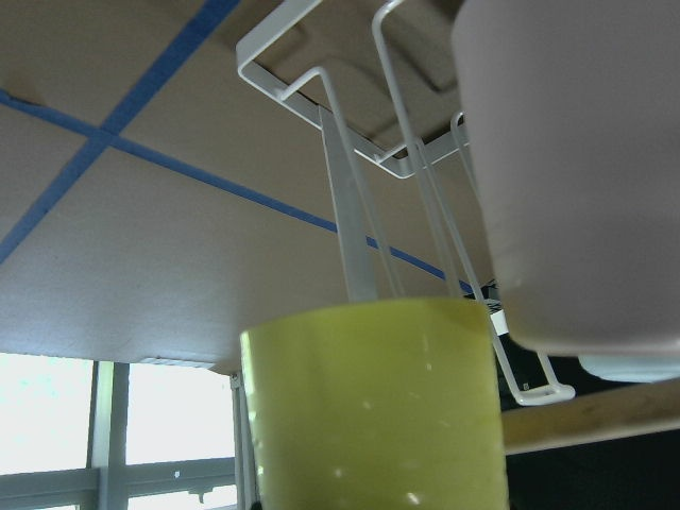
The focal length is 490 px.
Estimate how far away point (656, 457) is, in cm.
47.9
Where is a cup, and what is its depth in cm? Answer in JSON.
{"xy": [374, 413], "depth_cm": 9.1}
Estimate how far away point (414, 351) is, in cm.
9.5
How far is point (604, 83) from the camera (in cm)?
9.6
